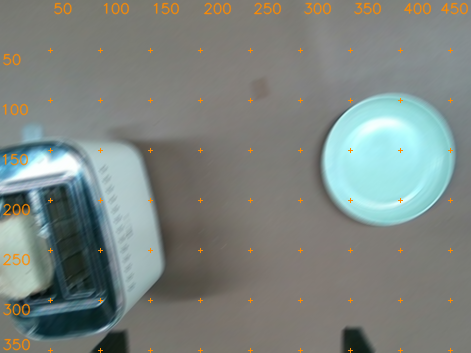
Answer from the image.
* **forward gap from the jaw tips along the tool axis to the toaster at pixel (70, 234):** 28.2 centimeters.
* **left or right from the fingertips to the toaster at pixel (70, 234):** Left.
